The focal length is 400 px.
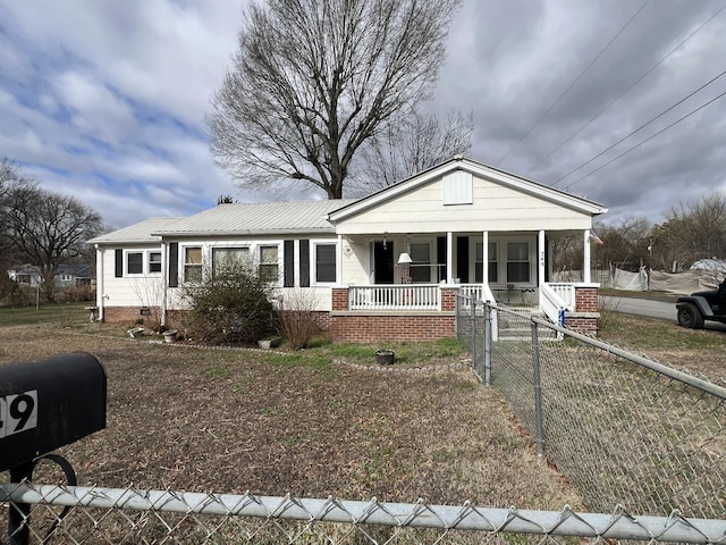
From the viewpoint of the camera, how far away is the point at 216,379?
697 cm

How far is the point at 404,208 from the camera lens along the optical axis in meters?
11.3

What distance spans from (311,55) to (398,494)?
75.2 feet

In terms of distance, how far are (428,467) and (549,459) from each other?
1.13 meters

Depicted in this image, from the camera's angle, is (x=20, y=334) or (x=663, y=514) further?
(x=20, y=334)

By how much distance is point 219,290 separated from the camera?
10.5 meters

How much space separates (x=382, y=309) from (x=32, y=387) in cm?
969

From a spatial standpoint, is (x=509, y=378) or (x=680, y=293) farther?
(x=680, y=293)

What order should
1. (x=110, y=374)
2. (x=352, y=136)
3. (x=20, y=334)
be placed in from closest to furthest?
(x=110, y=374)
(x=20, y=334)
(x=352, y=136)

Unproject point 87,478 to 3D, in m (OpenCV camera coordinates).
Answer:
(-2.45, 1.83, 3.55)

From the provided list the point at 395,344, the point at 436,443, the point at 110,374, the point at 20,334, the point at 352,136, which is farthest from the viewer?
the point at 352,136

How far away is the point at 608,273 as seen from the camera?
3606cm

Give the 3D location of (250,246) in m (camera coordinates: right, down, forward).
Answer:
(-3.86, -0.87, 13.66)

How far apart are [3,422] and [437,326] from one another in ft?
32.2

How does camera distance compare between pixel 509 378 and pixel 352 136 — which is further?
pixel 352 136

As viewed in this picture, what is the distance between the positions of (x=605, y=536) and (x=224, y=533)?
257 cm

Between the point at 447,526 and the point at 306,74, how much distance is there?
24.1 meters

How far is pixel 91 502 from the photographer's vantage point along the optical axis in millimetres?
1432

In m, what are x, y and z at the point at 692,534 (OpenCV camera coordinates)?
(0.94, 0.75, 1.15)

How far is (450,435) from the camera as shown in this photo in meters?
4.34

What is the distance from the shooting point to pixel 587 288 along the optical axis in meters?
10.3

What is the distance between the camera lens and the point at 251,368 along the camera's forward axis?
310 inches

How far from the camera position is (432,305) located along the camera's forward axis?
11031 mm
